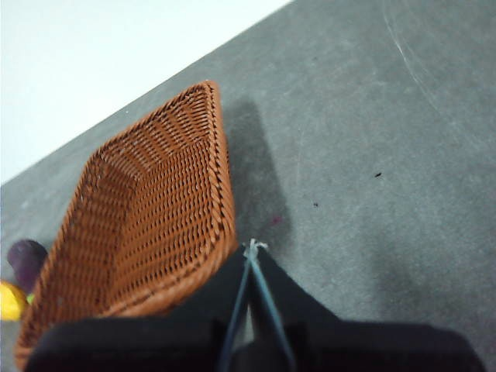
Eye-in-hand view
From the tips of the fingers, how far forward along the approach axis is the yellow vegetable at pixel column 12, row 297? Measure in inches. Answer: ~7.7in
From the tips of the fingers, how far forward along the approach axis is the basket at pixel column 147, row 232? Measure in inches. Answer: ~7.9in
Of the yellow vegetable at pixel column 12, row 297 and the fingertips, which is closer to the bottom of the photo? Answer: The yellow vegetable at pixel column 12, row 297
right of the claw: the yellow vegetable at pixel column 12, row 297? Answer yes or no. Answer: No
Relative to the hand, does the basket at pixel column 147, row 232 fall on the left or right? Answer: Left
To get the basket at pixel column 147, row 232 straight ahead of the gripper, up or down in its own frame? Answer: Down
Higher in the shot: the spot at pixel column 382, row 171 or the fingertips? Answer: The spot at pixel column 382, row 171
